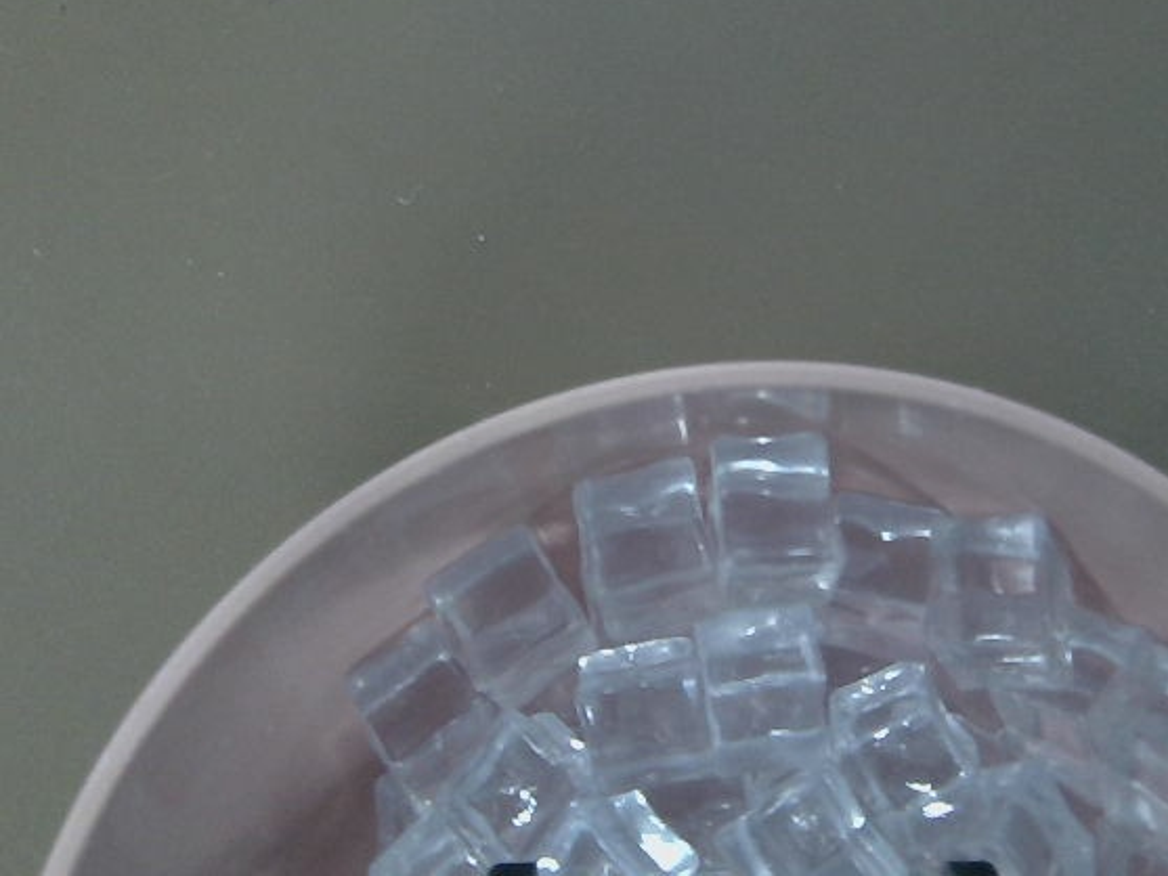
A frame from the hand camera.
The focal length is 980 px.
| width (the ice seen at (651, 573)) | 0.02 metres |
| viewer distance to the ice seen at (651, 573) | 0.17 metres |
